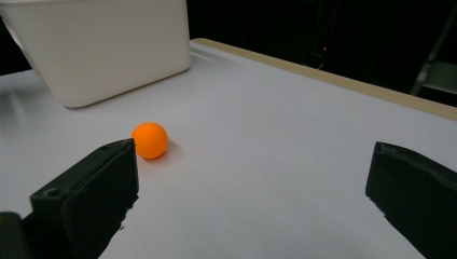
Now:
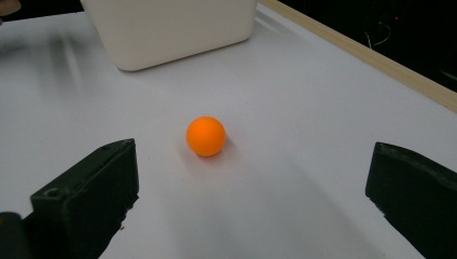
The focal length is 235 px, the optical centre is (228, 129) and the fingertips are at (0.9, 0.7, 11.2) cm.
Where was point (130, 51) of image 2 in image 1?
[75, 87]
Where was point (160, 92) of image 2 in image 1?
[107, 119]
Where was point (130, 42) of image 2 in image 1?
[74, 78]
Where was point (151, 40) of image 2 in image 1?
[94, 75]
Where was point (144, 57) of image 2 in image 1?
[90, 92]
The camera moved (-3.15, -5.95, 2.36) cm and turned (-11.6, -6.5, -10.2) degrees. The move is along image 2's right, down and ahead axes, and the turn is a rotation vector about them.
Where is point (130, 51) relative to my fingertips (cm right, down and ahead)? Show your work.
In image 1: (75, 87)
Lens distortion: small
With the camera's turn undone = (75, 87) rotated by (11.6, 6.5, 10.2) degrees = (115, 15)
Parallax in y = 15 - 51 = -36 px
Pixels from centre = 15 - 129 = -114 px
Depth = (focal length · move down - pixels from centre · move ahead) / parallax = (235 · (-5.95) - (-114) · 2.36) / (-36) = (-1398.25 - (-269.04)) / (-36) = -1129.21 / (-36) = 31.4 cm
Right of the camera = (x - centre x) · depth / focal length = (130 - 228) · 31.4 / 235 = -13.1 cm
Down from the camera = (y - centre y) · depth / focal length = (51 - 129) · 31.4 / 235 = -10.4 cm
Offset = (right, down, depth) - fingertips = (-13.1, -10.4, 31.4) - (0.9, 0.7, 11.2) = (-14.0, -11.1, 20.2) cm
If I closed now, would that point be between the fingertips? no
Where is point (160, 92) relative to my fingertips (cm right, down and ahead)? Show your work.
In image 1: (107, 119)
Lens distortion: small
With the camera's turn undone = (107, 119) rotated by (11.6, 6.5, 10.2) degrees = (143, 53)
Parallax in y = 53 - 92 = -39 px
Pixels from centre = 53 - 129 = -76 px
Depth = (focal length · move down - pixels from centre · move ahead) / parallax = (235 · (-5.95) - (-76) · 2.36) / (-39) = (-1398.25 - (-179.36)) / (-39) = -1218.89 / (-39) = 31.3 cm
Right of the camera = (x - centre x) · depth / focal length = (160 - 228) · 31.3 / 235 = -9.1 cm
Down from the camera = (y - centre y) · depth / focal length = (92 - 129) · 31.3 / 235 = -4.9 cm
Offset = (right, down, depth) - fingertips = (-9.1, -4.9, 31.3) - (0.9, 0.7, 11.2) = (-10.0, -5.6, 20.1) cm
If I closed now, would that point be between the fingertips? no
